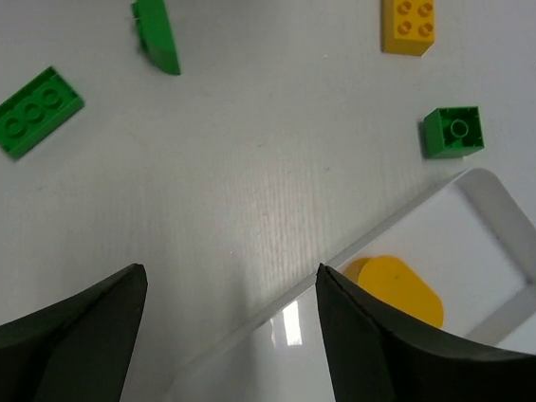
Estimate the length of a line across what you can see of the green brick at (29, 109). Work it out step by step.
Physical size ≈ 3.5 cm
Endpoints: (16, 93), (49, 132)
Size in the image = √((49 - 16)² + (132 - 93)²) = 51 px
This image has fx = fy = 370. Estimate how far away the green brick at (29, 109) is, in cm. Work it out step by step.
Depth = focal length × physical size / size in the image = 370 × 3.5 / 51 = 25.4 cm
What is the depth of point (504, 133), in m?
0.289
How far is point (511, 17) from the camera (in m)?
0.301
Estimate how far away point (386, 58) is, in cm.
28.9
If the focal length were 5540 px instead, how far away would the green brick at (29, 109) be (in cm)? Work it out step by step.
Depth = focal length × physical size / size in the image = 5540 × 3.5 / 51 = 380.2 cm
